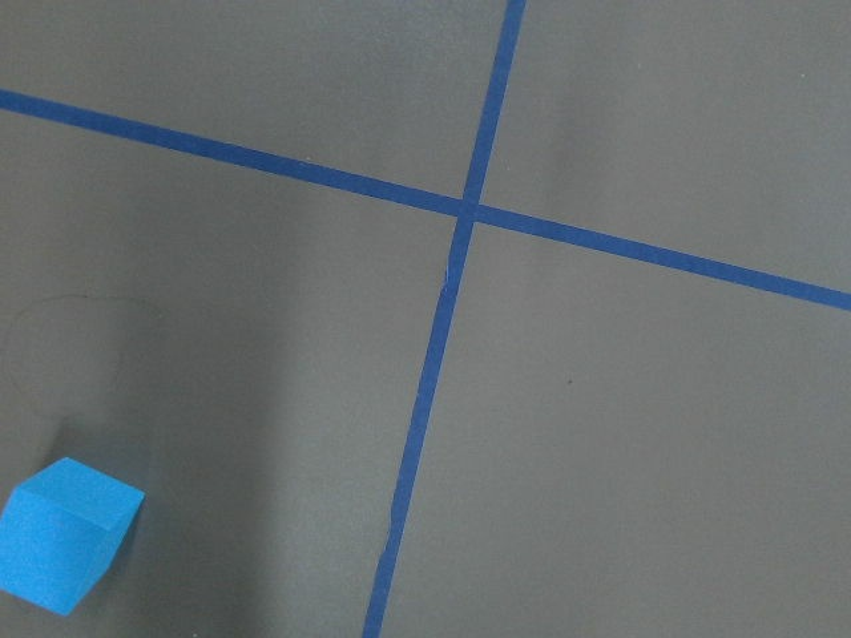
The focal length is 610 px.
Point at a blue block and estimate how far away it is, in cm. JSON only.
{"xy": [63, 531], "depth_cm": 28.8}
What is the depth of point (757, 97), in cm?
36.9
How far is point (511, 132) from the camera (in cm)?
35.4
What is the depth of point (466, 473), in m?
0.366
